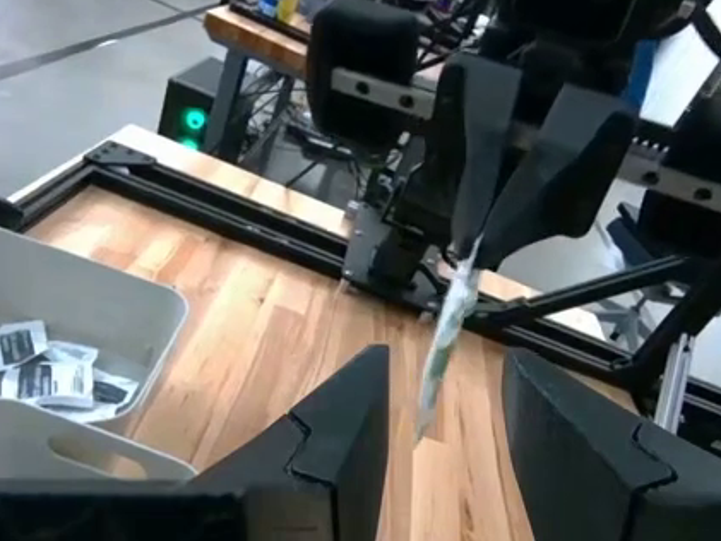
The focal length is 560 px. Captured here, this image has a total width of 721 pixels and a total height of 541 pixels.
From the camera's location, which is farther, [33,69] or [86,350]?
[33,69]

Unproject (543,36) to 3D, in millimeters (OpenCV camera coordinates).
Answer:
(73, -93, 218)

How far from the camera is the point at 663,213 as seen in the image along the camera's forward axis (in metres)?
0.224

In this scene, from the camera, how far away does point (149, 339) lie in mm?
454

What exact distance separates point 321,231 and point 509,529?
0.425m

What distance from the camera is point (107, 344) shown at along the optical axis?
459 millimetres

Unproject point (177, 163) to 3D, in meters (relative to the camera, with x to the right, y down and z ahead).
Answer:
(-0.242, -0.142, 0.758)

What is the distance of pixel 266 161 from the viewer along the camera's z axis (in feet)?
8.666

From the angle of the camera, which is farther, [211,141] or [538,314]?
[211,141]

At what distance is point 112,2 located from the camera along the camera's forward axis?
4.045 metres

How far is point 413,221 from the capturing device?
639 mm

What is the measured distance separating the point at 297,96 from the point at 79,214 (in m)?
2.516

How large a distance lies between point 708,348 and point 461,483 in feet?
8.271

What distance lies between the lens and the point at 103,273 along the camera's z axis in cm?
43.2

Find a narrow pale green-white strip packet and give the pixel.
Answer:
(451,315)

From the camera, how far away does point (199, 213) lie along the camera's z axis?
2.200 feet

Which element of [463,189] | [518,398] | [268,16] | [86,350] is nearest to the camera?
[518,398]

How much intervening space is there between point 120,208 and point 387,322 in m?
0.328
